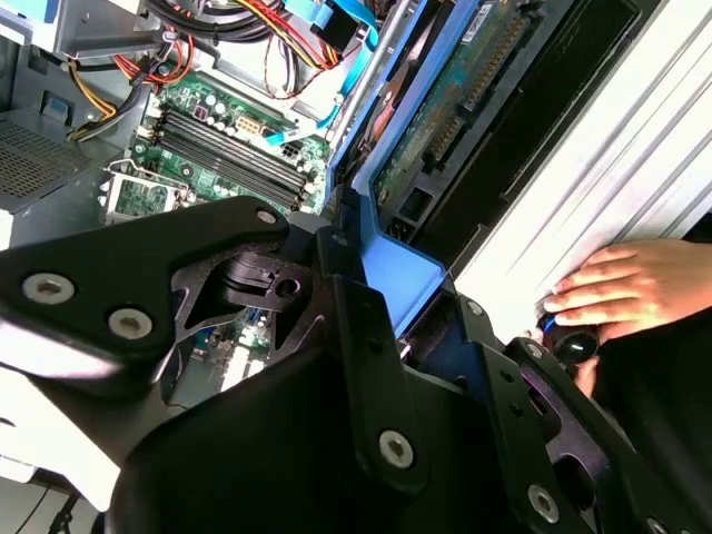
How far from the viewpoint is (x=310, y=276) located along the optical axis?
0.365 ft

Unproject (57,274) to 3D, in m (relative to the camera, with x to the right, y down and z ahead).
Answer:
(-0.046, 0.001, 0.068)

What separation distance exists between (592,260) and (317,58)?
33.7 centimetres

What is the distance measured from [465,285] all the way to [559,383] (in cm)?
37.3

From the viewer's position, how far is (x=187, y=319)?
97mm

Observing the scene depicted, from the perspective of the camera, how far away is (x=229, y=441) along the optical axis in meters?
0.062

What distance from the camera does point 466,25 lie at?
5.04 inches

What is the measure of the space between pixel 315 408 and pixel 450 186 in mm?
83

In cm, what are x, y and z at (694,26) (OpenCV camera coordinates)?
(27.9, -19.6, 35.9)

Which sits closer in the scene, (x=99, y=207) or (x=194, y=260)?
(x=194, y=260)

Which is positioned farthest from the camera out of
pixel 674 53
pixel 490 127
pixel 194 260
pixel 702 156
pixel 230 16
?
pixel 702 156

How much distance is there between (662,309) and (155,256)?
0.484 m

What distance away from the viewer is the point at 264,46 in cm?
36.0

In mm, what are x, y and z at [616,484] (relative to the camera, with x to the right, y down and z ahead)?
(53, 44, 88)

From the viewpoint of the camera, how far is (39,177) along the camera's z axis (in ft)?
1.013

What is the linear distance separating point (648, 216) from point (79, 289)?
0.503 metres

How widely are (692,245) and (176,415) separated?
0.529 meters

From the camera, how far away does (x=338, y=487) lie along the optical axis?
0.063 metres

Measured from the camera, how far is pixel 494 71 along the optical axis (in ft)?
0.386

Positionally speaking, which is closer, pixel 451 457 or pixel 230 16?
pixel 451 457

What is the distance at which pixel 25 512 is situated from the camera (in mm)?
1610

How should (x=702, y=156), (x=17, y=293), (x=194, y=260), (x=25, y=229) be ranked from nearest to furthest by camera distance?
(x=17, y=293) < (x=194, y=260) < (x=25, y=229) < (x=702, y=156)

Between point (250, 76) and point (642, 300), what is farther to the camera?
point (642, 300)
